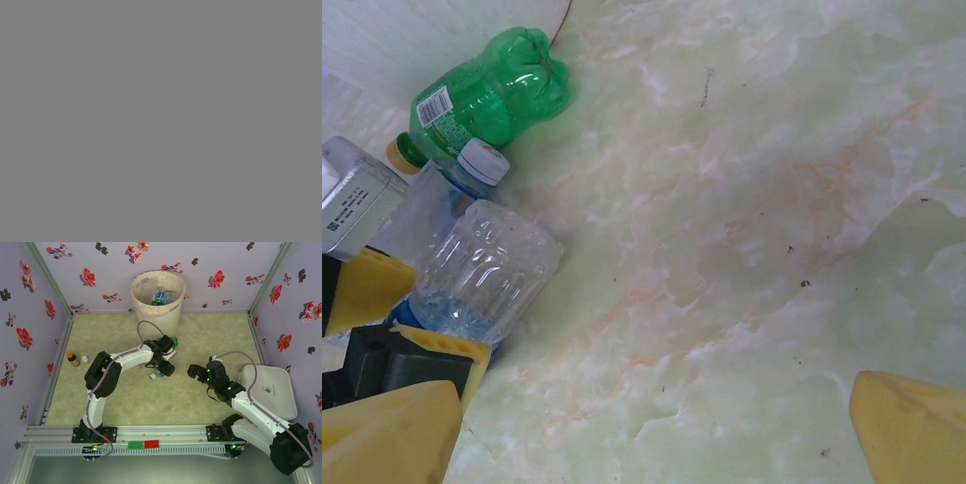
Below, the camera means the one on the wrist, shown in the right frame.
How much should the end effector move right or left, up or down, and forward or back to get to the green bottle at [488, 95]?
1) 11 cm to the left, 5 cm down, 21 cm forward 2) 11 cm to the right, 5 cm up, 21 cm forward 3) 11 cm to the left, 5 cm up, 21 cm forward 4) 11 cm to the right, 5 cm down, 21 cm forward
3)
